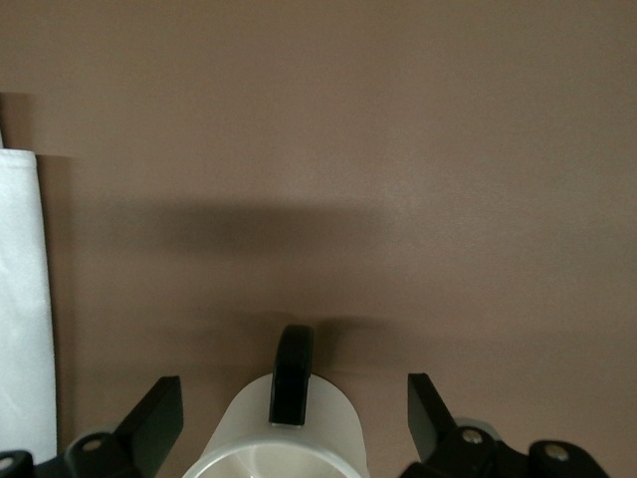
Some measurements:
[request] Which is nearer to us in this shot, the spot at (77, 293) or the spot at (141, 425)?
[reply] spot at (141, 425)
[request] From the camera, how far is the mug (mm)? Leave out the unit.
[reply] 161
